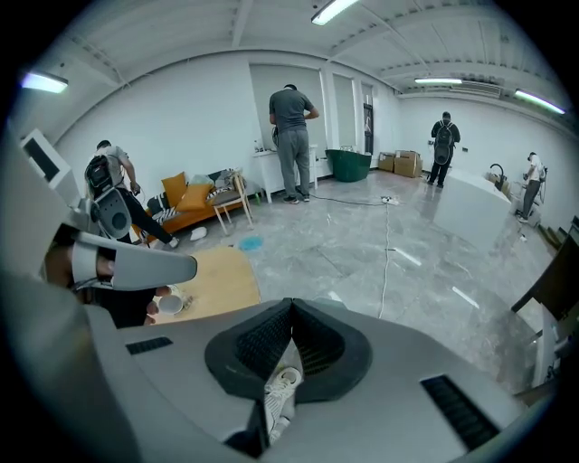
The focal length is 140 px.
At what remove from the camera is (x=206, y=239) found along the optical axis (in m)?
1.52

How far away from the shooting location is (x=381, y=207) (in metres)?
1.58

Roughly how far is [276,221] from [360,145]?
3.31 metres

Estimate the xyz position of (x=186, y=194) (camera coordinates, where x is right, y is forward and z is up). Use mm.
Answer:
(-1426, 1528, 529)

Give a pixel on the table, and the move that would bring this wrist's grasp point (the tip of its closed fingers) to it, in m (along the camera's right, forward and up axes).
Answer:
(218,276), offset (-0.245, 0.312, -0.090)

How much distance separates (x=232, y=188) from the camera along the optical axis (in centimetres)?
179.5

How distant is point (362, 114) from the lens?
2.56 metres

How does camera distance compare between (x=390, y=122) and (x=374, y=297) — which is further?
(x=390, y=122)

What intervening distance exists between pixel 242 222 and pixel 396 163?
4.05 meters

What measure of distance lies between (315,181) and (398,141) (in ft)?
12.06

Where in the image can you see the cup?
(168, 303)

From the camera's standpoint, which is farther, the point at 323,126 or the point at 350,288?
the point at 323,126

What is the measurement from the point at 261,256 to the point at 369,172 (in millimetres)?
3769

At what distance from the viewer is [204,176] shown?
180.5 centimetres

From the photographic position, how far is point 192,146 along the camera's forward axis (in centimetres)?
161.9

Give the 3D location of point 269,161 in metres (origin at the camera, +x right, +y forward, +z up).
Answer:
(-0.352, 1.861, 1.076)

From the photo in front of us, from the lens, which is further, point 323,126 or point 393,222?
point 323,126

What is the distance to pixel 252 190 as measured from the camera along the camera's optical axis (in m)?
2.37

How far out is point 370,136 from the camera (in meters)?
3.21
